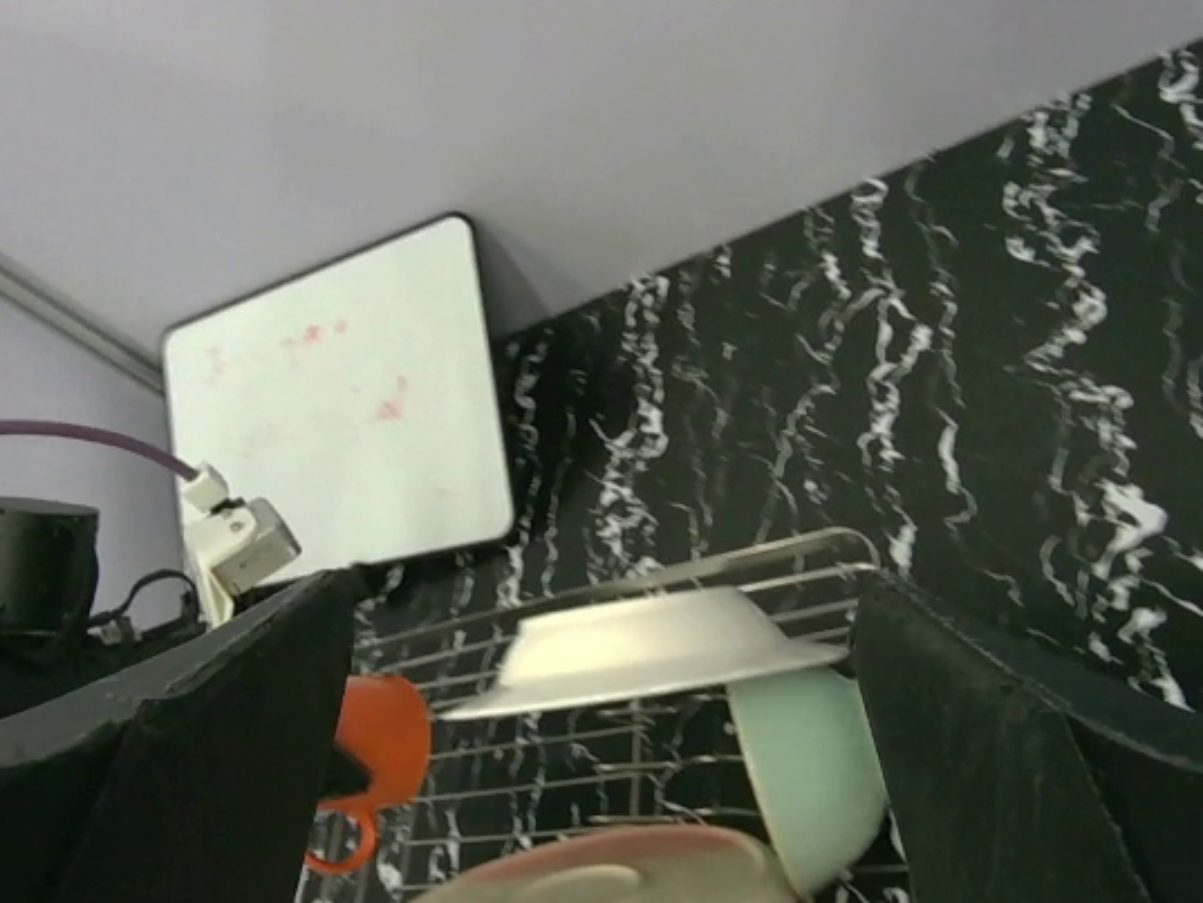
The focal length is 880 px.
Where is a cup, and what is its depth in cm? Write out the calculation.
Location: (807, 742)
Opposite edges: (786, 673), (843, 871)
Span in the image = sqrt((843 - 786)^2 + (871 - 673)^2) = 206 px
Actual span ≈ 8.8 cm
Distance from the camera = focal length * actual span / span in the image = 880 * 8.8 / 206 = 37.6 cm
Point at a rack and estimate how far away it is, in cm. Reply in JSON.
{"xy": [514, 783], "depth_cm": 62.2}
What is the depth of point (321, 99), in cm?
69.7
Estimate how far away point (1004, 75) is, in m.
0.641
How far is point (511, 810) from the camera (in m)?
0.610
